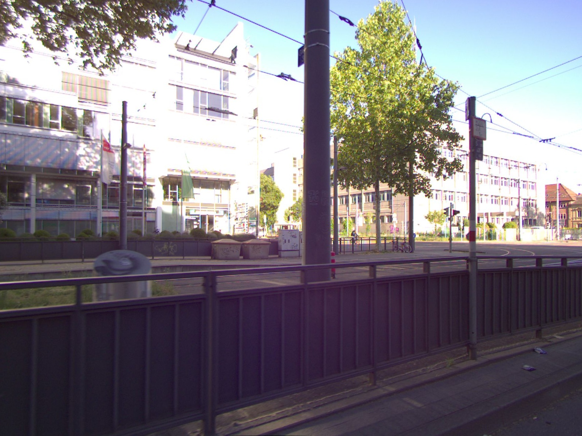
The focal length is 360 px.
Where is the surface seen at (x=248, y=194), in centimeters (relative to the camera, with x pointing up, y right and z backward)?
(318, -605, -5073)

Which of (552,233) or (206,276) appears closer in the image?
(206,276)

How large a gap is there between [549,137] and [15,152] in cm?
3841

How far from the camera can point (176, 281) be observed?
32.4ft

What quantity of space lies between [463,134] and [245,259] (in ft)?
38.7

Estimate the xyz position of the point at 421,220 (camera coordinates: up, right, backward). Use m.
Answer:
(-0.54, 26.99, -75.84)

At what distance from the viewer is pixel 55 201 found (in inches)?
1319

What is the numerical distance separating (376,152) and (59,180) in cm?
3027

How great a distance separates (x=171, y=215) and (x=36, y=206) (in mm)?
12948

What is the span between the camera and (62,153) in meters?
32.6

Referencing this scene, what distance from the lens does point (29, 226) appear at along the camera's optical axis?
31.4 m

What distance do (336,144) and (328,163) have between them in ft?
63.2

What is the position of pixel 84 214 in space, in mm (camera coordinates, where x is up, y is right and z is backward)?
(307, -20882, -35085)

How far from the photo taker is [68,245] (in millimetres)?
14190

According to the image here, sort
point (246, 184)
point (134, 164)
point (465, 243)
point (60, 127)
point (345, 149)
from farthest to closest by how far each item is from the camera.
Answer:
point (246, 184) > point (134, 164) > point (60, 127) > point (345, 149) > point (465, 243)

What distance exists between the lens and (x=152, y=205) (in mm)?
38998

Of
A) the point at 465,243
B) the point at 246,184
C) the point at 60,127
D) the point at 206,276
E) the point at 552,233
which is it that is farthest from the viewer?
the point at 552,233

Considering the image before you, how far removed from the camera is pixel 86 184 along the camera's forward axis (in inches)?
1577

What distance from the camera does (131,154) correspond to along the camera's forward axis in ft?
124

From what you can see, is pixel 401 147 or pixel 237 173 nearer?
pixel 401 147

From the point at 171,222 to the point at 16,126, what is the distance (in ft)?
54.9

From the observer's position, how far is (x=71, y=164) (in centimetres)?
3301

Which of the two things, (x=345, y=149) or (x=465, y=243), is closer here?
(x=465, y=243)
